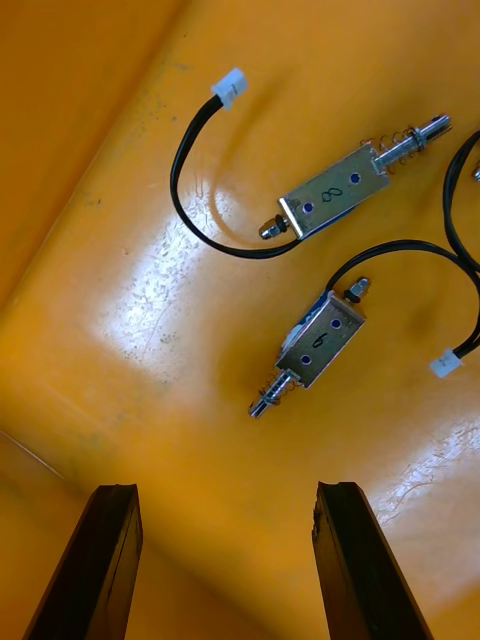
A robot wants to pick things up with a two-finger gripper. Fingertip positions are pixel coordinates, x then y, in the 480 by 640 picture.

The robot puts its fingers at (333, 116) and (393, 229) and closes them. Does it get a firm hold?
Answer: Yes

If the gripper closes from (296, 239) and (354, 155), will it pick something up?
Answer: No

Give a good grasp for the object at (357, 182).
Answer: [[319, 129], [377, 235]]

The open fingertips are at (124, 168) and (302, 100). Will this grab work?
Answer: Yes

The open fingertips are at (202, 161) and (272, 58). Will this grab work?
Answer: No

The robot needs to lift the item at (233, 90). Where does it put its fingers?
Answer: [[166, 130], [242, 181]]

